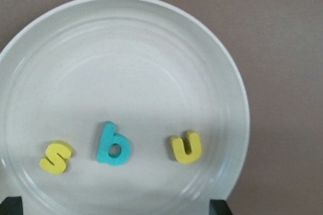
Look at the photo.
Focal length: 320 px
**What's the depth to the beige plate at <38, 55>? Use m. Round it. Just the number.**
0.23

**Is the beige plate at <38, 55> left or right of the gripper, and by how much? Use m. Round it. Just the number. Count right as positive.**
-0.06

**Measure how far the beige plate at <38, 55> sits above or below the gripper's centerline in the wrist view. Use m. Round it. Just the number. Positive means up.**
0.08

